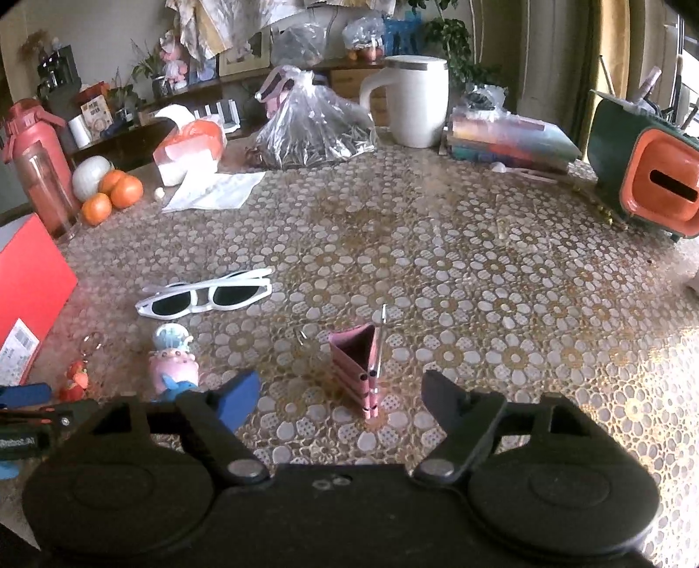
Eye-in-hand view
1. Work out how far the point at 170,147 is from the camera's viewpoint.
38.9 cm
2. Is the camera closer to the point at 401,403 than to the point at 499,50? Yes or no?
yes
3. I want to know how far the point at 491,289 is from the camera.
24.5 cm
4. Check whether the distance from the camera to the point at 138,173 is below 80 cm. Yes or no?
yes
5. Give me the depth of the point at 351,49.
124.8 cm
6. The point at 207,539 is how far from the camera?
3.6 cm
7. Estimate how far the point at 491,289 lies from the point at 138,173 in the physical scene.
62.5 cm
